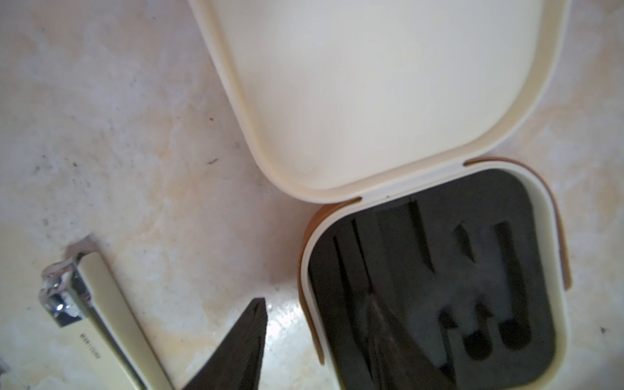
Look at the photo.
> to point at the long cream-handled clipper at x=101, y=321 how must the gripper move in left right and up down
3.8 inches left and 0.3 inches down to line up with the long cream-handled clipper at x=101, y=321.
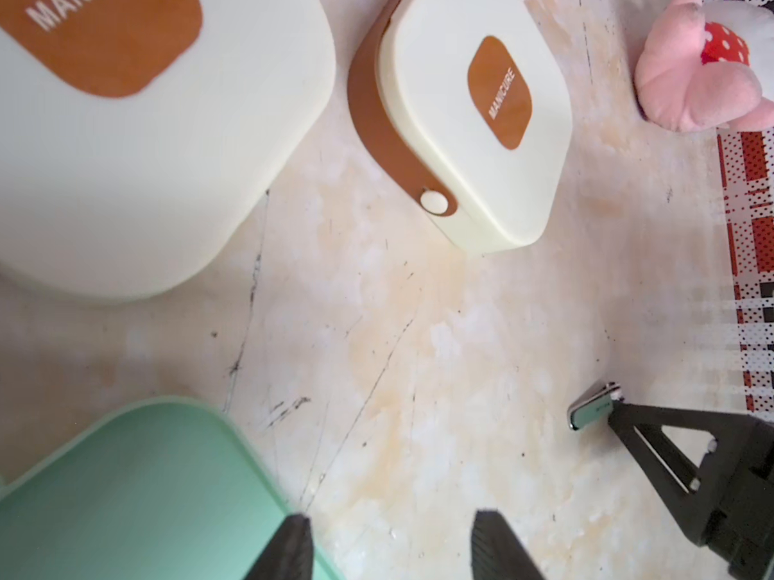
> to point at the mint lid at x=67, y=543 how must the gripper move in left right and up down
2.8 inches left and 0.1 inches down to line up with the mint lid at x=67, y=543.
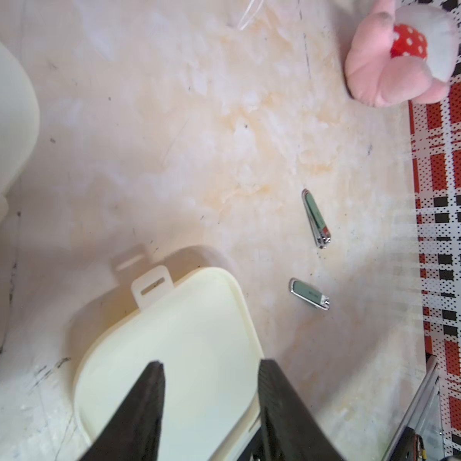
> to point at the pink plush toy at x=396, y=60 how must the gripper move in left right and up down
7.4 inches right and 4.4 inches up to line up with the pink plush toy at x=396, y=60.
